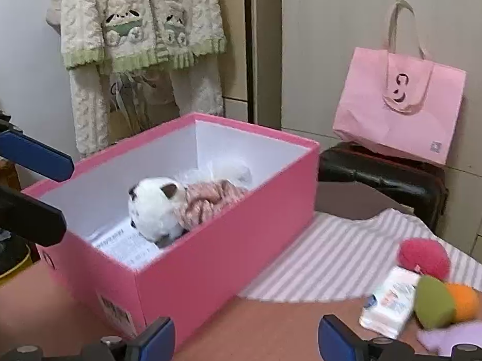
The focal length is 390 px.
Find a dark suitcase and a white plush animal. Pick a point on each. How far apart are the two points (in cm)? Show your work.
Dark suitcase: pixel (416, 184), depth: about 87.6 cm
White plush animal: pixel (155, 198), depth: about 42.3 cm
Gap across the image: about 53.0 cm
Depth gap = 87.6 - 42.3 = 45.3 cm
Total distance = sqrt(gap across the image^2 + depth gap^2) = sqrt(53.0^2 + 45.3^2) = 69.7 cm
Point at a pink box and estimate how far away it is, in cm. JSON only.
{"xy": [195, 275], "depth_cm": 31.6}
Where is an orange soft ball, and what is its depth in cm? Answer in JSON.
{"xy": [465, 296], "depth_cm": 33.1}
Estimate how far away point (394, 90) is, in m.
0.875
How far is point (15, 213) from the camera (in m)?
0.143
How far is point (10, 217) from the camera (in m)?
0.142
